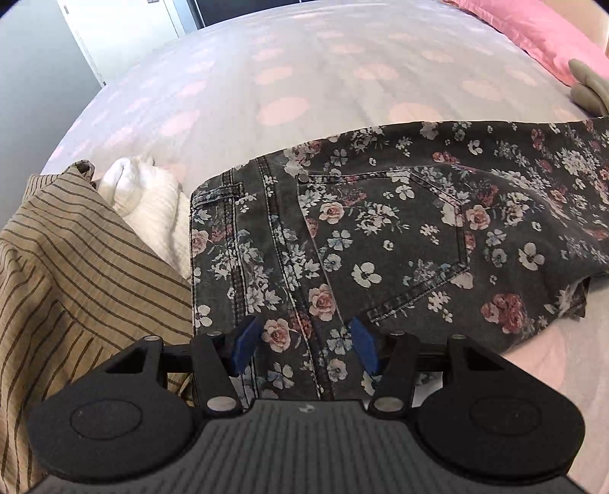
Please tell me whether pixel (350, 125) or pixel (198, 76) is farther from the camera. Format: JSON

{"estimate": "pixel (198, 76)"}

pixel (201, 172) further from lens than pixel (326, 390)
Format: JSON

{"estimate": true}

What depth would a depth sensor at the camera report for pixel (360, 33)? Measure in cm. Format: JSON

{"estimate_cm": 50.9}

